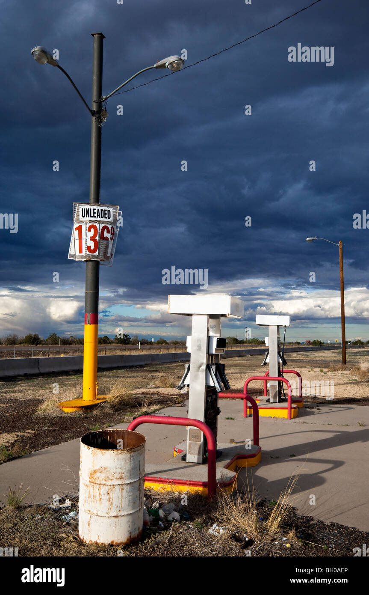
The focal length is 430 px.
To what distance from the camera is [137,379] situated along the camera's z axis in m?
19.5

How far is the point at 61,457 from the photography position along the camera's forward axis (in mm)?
6574

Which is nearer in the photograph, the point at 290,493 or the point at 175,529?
the point at 175,529

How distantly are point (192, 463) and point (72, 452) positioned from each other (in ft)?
7.45

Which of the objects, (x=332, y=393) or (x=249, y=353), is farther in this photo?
(x=249, y=353)

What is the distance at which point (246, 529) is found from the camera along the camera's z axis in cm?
389

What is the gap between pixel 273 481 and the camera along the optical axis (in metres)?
5.65

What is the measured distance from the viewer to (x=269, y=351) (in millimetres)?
10961

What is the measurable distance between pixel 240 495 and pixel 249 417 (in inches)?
230

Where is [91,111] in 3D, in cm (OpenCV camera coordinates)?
(-250, -501, 1170)

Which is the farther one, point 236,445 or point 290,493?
point 236,445

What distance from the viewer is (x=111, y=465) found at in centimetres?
358

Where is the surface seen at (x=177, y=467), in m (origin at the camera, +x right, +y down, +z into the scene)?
(-0.09, 2.14, 5.48)

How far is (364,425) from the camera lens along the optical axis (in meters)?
9.48

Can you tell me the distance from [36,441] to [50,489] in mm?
2703

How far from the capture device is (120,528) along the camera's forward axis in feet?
11.7

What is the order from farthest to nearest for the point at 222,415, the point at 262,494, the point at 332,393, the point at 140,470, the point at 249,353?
the point at 249,353 → the point at 332,393 → the point at 222,415 → the point at 262,494 → the point at 140,470

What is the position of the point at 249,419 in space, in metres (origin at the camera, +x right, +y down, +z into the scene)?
(1.54, 2.87, 10.25)

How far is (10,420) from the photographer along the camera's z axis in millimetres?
9430

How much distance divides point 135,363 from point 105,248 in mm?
18332

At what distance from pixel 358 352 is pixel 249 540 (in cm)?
5710

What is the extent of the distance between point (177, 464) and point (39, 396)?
9117 millimetres

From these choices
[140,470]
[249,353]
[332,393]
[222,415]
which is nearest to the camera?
[140,470]
